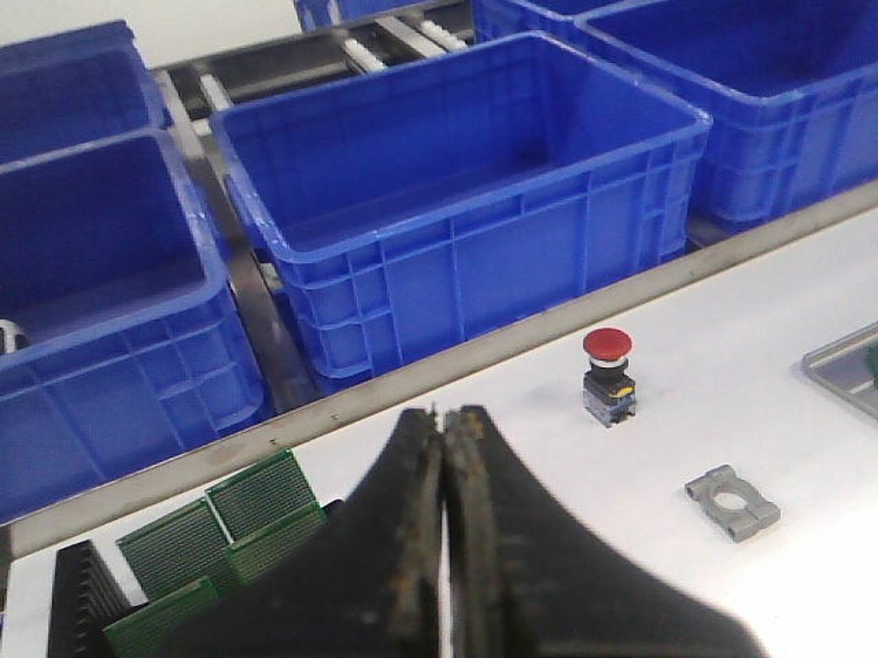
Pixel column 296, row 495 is 0.080 m above the work surface.
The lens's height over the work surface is 0.404 m.
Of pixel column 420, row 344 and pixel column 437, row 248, pixel column 420, row 344 is lower.
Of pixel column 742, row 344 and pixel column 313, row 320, pixel column 313, row 320 is higher.
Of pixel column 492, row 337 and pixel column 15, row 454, pixel column 492, row 337 is lower.
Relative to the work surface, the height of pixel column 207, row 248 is 0.181 m.
